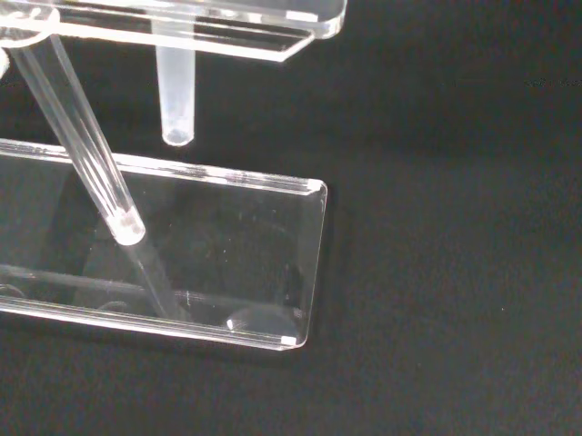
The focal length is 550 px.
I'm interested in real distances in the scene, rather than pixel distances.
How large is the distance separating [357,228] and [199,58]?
159 millimetres

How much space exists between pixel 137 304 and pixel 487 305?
17.4 cm

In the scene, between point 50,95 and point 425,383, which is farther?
point 425,383

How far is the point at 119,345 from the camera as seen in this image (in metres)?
0.266

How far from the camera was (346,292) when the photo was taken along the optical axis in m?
0.283

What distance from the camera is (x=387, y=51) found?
370mm

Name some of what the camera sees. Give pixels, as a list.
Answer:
- clear post (86, 146)

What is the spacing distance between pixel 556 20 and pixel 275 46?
0.346m

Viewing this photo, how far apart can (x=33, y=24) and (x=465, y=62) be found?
30.4 centimetres

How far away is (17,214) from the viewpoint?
29.8 cm

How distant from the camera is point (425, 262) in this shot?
0.292m

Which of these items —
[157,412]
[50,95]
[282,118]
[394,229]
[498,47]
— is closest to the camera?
[50,95]

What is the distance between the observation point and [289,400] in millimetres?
255

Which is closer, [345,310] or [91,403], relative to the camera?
[91,403]

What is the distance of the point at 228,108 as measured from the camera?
342 mm

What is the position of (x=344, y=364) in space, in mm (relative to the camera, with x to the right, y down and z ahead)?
(24, 69, 264)

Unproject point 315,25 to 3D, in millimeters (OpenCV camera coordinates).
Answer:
(4, -39, 112)

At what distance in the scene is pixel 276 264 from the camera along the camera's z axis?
0.287 m
